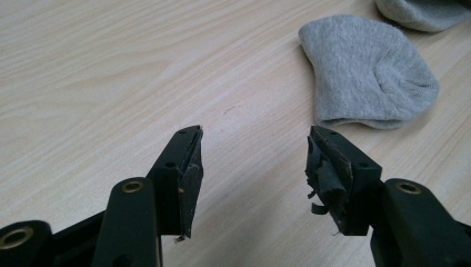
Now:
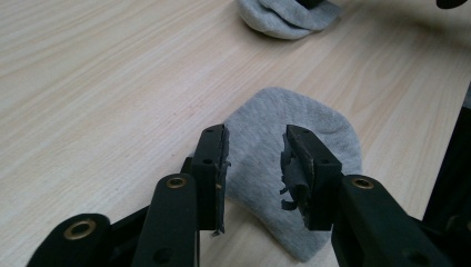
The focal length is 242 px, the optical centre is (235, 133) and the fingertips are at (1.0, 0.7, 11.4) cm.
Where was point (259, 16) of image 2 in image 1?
[407, 6]
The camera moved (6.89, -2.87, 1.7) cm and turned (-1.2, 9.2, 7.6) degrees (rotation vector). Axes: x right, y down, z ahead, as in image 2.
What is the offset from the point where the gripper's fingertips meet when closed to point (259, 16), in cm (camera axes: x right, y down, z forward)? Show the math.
Match in image 1: (407, 6)
Lens distortion: small
Corrected for the turn = (407, 6) rotated by (1.2, -9.2, -7.6) degrees = (339, -7)
Disparity in x = 339 - 259 = 80 px
Pixels from centre = 339 - 235 = 104 px
Depth = (focal length · move right - pixels from centre · move ahead) / disparity = (242 · 6.89 - 104 · 1.7) / 80 = (1667.38 - 176.8) / 80 = 1490.58 / 80 = 18.6 cm
Right of the camera = (x - centre x) · depth / focal length = (259 - 235) · 18.6 / 242 = 1.8 cm
Down from the camera = (y - centre y) · depth / focal length = (16 - 133) · 18.6 / 242 = -9.0 cm
From the fingertips = (right, down, depth) - fingertips = (1.8, -9.0, 18.6) - (1.0, 0.7, 11.4) = (0.8, -9.7, 7.2) cm
Between the fingers? no
